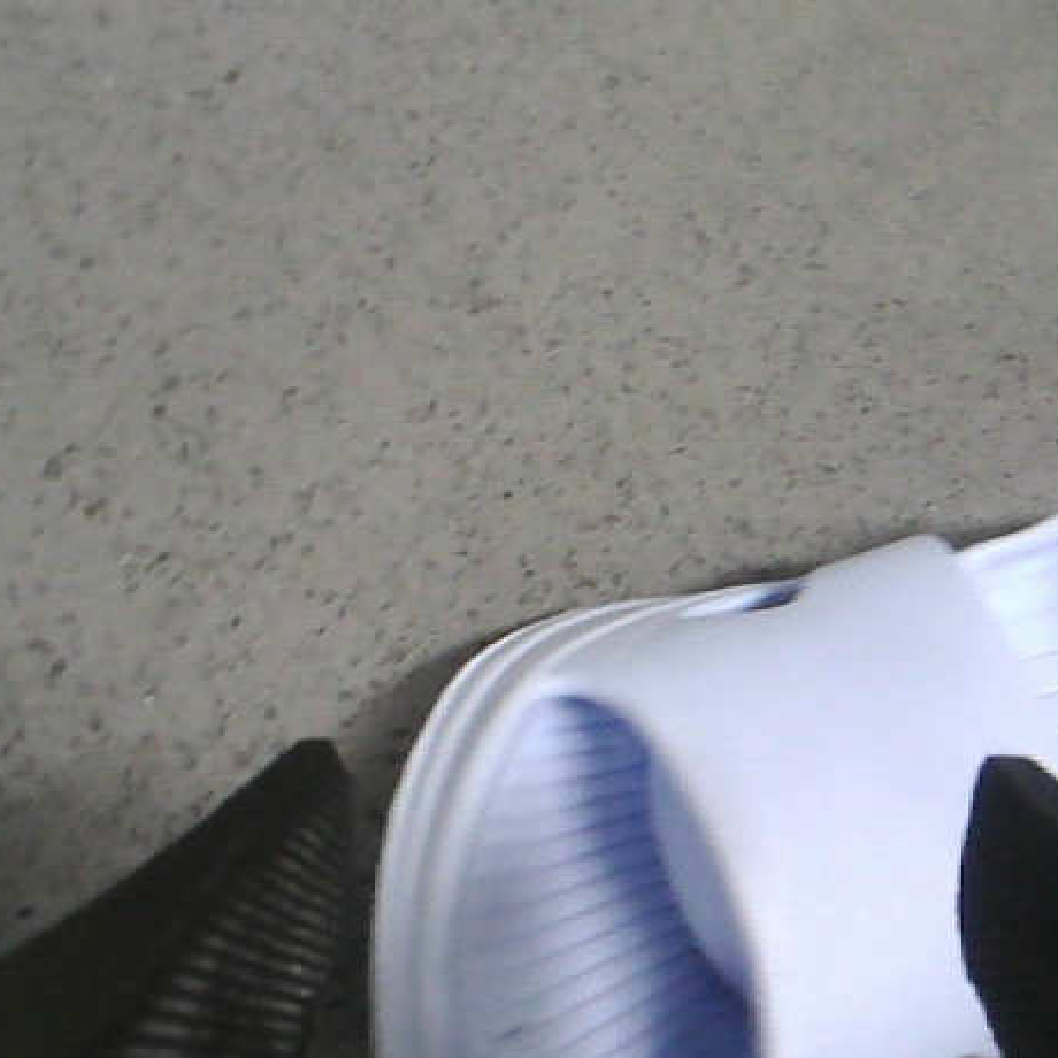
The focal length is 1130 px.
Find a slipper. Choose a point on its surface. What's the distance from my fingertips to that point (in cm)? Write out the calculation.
Where the fingertips would meet: at (666, 828), depth ≈ 11.6 cm
Slipper: at (677, 822), depth ≈ 18.4 cm
Ahead = object depth - fingertip depth = 18.4 - 11.6 = 6.8 cm
Right of the fingertips ≈ 0.1 cm
Down from the fingertips ≈ 1.8 cm
Distance = √(ahead² + right² + down²) = √(6.8² + 0.1² + 1.8²) = 7.0 cm
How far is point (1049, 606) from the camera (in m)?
0.250
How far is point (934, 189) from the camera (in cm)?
40.0
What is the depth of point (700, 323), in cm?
29.7
